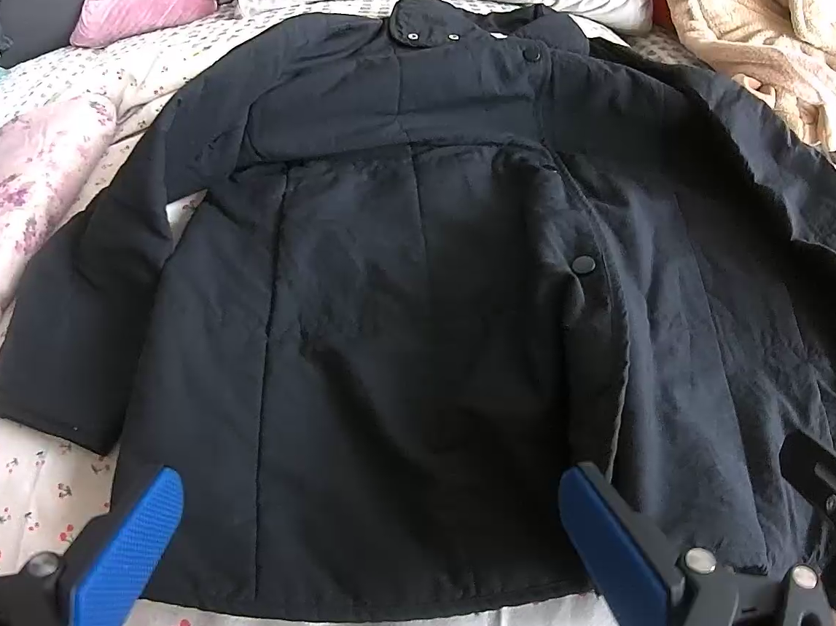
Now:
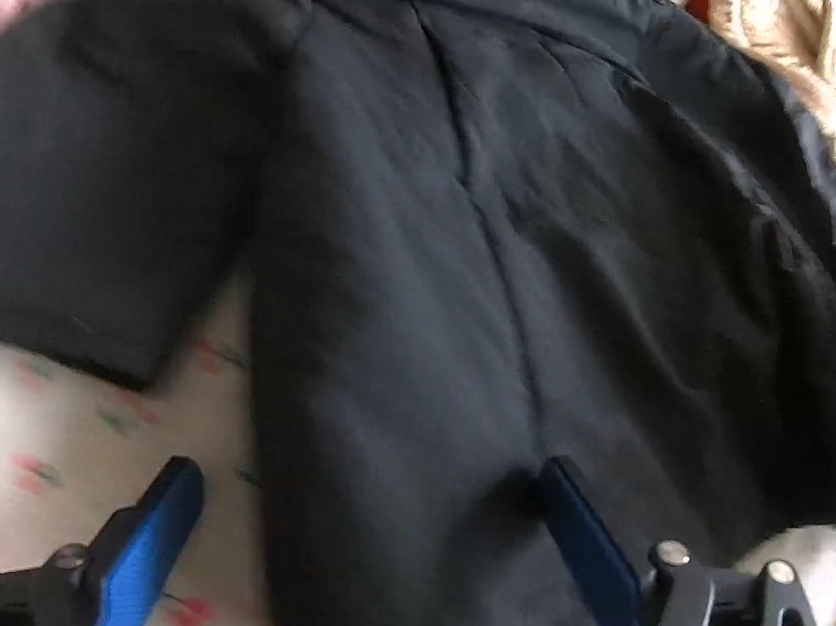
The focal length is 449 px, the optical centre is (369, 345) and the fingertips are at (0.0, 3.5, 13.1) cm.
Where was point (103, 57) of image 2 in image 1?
[90, 275]
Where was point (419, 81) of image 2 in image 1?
[255, 255]
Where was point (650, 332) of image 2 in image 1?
[393, 414]
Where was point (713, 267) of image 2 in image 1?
[500, 336]
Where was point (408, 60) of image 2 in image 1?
[257, 235]
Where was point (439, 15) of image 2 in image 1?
[308, 174]
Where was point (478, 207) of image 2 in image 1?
[268, 347]
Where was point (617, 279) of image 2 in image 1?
[370, 378]
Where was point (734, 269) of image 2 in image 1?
[523, 333]
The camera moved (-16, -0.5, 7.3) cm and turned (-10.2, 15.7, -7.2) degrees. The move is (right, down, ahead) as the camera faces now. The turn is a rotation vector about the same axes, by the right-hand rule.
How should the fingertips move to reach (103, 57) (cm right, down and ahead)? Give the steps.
Match in image 1: (90, 275)
Lens distortion: too large to triangulate
Depth by eye ≈ 14.0 cm
Right of the camera ≈ -11.7 cm
Down from the camera ≈ -12.6 cm
Offset = (right, down, depth) - fingertips = (-11.7, -12.6, 14.0) - (0.0, 3.5, 13.1) = (-11.7, -16.1, 0.9) cm
Between the fingers? no
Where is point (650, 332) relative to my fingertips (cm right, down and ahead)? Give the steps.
Match in image 1: (393, 414)
Lens distortion: too large to triangulate
Depth by eye ≈ 14.6 cm
Right of the camera ≈ 10.6 cm
Down from the camera ≈ -0.5 cm
Offset = (right, down, depth) - fingertips = (10.6, -0.5, 14.6) - (0.0, 3.5, 13.1) = (10.6, -4.0, 1.5) cm
Between the fingers? no
